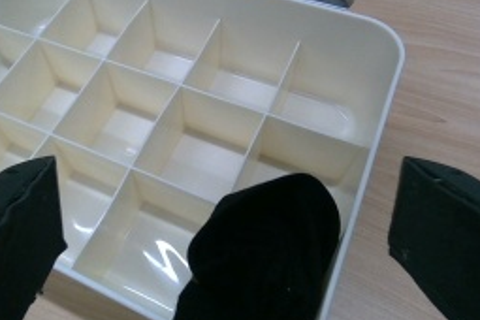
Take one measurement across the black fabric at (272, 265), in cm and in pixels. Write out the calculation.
Physical span ≈ 6.1 cm
Endpoints: (190, 243), (324, 279)
Apparent span = √((324 - 190)² + (279 - 243)²) = 139 px
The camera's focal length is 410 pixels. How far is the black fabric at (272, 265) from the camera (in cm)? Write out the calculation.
Depth = focal length · physical span / apparent span = 410 · 6.1 / 139 = 18.0 cm
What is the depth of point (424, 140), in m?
0.279
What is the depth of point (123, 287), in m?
0.245
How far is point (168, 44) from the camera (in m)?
0.328
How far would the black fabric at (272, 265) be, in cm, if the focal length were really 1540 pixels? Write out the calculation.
Depth = focal length · physical span / apparent span = 1540 · 6.1 / 139 = 67.6 cm
